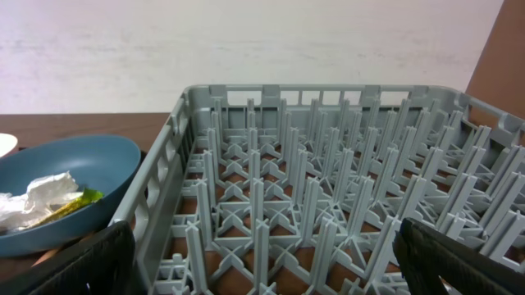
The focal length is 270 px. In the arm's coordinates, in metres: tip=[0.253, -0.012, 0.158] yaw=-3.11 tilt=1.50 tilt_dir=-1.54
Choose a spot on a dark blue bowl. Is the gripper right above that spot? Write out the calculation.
Dark blue bowl: pixel (99, 158)
Where the gripper would land: below the picture
Offset right in the picture: about -0.244 m
Offset up in the picture: about 0.273 m
Picture right, in the arm's axes = (cos(yaw), sin(yaw)) = (cos(-3.11), sin(-3.11)) = (-1.000, -0.032)
Picture up, in the arm's axes = (-sin(yaw), cos(yaw)) = (0.032, -1.000)
Move = offset right * picture right + offset up * picture up = -0.244 * (-1.000, -0.032) + 0.273 * (0.032, -1.000) = (0.253, -0.265) m
Target = tip + move = (0.253, -0.012) + (0.253, -0.265) = (0.506, -0.277) m
Distance to move = sqrt(0.253^2 + (-0.265)^2) = 0.366 m
Lined up (within 0.02 m)? 0.366 >= 0.02, so no
